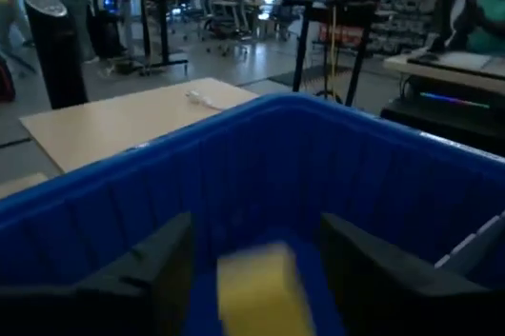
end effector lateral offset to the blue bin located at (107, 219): Left: 111 mm.
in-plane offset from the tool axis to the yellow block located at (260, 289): Right: 0 mm; down: 6 mm.
